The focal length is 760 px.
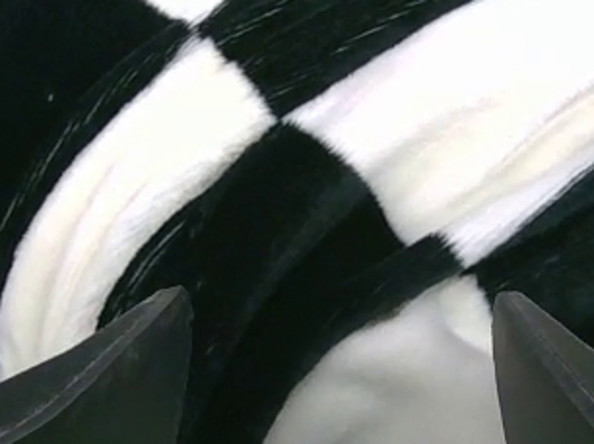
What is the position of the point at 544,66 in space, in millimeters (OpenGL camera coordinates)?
(63, 40, -189)

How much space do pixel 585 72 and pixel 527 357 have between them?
0.103 meters

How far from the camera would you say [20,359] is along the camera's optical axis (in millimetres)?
209

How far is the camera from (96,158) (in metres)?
0.209

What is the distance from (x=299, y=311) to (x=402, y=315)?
0.081ft

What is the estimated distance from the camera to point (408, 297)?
0.590 feet

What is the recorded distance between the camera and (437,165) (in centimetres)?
18.7

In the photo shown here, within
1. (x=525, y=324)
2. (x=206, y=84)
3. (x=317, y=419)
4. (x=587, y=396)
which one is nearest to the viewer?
(x=587, y=396)

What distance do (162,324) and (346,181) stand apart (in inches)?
2.82

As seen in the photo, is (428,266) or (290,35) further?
(290,35)

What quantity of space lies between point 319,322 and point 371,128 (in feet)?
0.165

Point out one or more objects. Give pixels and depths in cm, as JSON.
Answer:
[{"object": "bunched pillowcase", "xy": [330, 68], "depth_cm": 20.2}]

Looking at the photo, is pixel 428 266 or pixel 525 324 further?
pixel 428 266

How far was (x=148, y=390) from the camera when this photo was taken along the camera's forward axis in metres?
0.123

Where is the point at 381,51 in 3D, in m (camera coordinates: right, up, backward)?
(0.023, 0.045, -0.200)

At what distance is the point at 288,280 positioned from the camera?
18.5cm

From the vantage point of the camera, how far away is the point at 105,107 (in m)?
0.214

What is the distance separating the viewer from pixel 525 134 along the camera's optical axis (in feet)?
0.608
